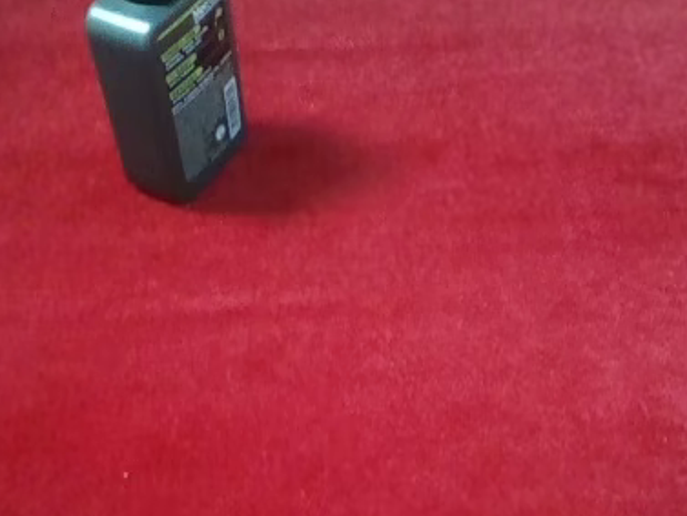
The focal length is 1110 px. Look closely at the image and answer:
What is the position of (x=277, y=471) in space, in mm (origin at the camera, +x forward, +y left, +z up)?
(438, 26, -85)

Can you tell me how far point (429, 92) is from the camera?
59.5 centimetres

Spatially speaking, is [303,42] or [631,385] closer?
[631,385]

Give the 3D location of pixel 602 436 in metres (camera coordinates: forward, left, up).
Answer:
(0.446, -0.104, -0.072)

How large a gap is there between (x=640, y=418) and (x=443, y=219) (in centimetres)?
13.6

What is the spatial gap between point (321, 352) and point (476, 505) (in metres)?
0.097

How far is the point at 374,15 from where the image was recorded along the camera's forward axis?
64.1 centimetres

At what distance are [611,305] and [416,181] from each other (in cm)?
11.6

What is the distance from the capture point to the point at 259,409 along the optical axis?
459 millimetres

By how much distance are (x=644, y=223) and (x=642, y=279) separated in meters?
0.036

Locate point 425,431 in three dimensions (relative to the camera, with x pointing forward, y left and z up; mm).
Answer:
(449, -33, -71)

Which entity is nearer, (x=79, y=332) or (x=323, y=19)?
(x=79, y=332)

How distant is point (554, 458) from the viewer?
43.9 cm

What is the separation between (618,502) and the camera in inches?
16.76

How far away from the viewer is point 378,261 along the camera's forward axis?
1.685 ft

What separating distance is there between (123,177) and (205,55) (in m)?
0.083

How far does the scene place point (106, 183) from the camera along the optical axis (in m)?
0.554

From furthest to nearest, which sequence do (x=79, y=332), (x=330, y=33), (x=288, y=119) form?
(x=330, y=33)
(x=288, y=119)
(x=79, y=332)

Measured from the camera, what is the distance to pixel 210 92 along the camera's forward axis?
52.5 centimetres

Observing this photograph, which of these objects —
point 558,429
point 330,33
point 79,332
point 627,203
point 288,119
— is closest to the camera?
point 558,429

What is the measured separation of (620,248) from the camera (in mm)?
515

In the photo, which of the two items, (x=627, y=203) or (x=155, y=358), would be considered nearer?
(x=155, y=358)

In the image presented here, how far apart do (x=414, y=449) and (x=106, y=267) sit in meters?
0.172
